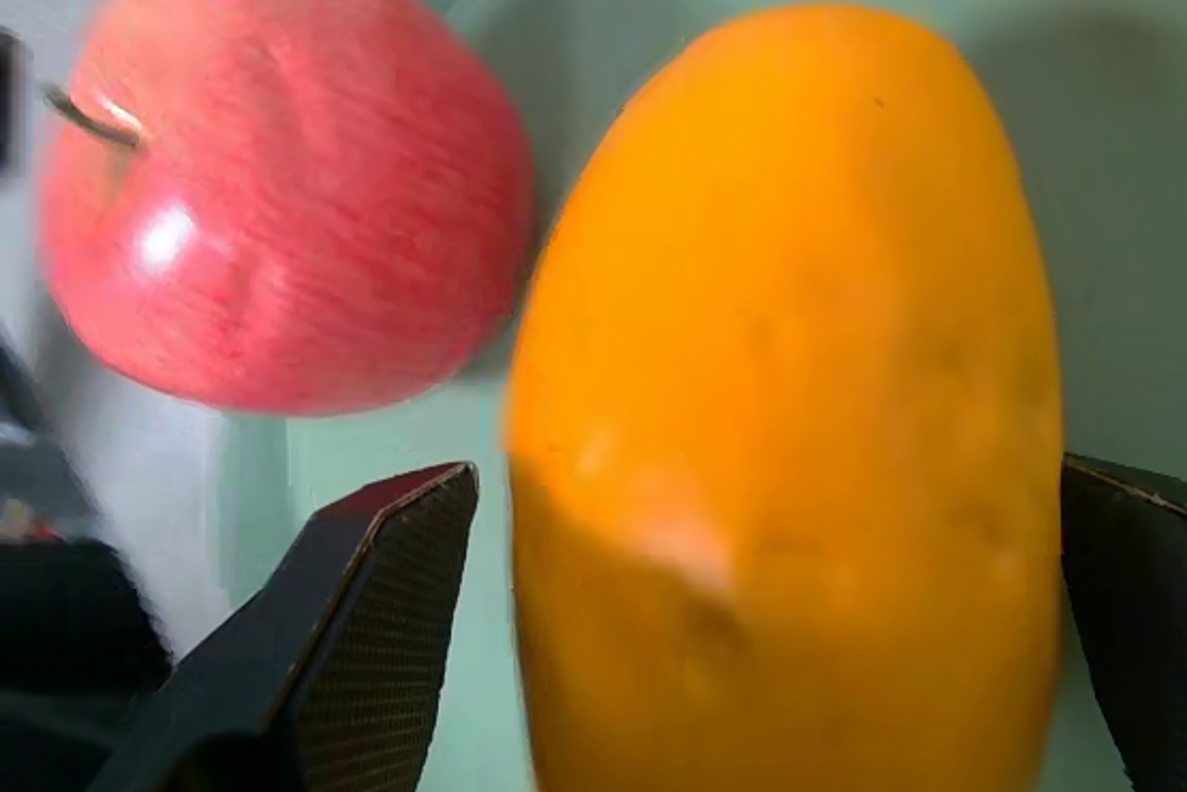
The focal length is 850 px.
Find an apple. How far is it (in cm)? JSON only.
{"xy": [287, 191], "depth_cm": 11.0}
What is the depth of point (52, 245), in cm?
12.3
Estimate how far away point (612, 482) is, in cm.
7.1
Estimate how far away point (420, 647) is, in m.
0.081
